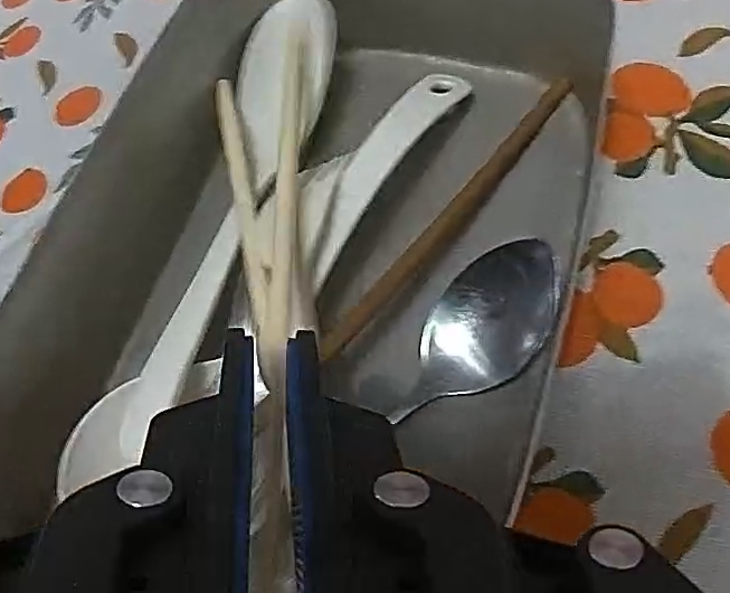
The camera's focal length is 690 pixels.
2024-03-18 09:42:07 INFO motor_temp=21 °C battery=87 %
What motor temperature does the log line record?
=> 21 °C
How much more distant from the viewpoint is the surface at column 46, row 38 than the surface at column 680, row 166?
=> 3.1 in
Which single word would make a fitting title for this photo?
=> Utensils
Estimate the camera's range to the brown chopstick at column 460, row 209.
=> 7.6 in
Can you estimate how far the steel spoon at column 493, row 303 is from the brown chopstick at column 460, row 209?
=> 1.4 in
Can you tell how far the white plastic spoon at column 302, row 34 is from the camera?
=> 8.2 in
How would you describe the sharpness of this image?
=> Somewhat soft and slightly blurry
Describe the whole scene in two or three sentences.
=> A black gripper reaches over a grey tray holding white spoon-like utensils, a shiny metal spoon and wooden sticks that look like chopsticks. The tray rests on a white cloth printed with orange fruit and green and brown leaves.
